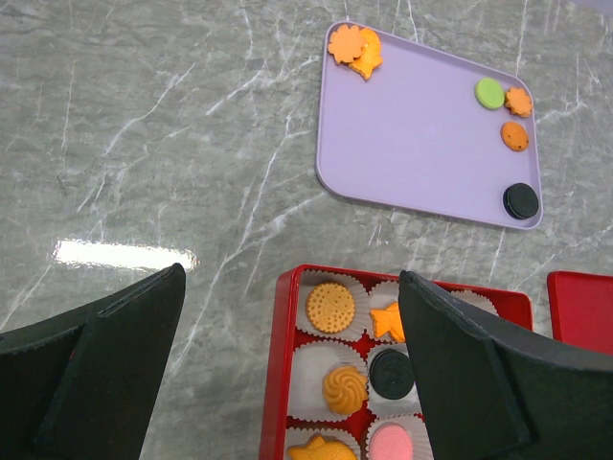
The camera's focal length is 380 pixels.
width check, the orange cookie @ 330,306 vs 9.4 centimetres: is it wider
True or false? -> false
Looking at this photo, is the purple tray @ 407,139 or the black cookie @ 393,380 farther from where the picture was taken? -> purple tray
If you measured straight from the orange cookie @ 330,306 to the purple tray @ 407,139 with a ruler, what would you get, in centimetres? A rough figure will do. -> 22
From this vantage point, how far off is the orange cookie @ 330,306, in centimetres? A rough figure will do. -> 36
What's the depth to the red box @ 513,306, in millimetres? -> 384
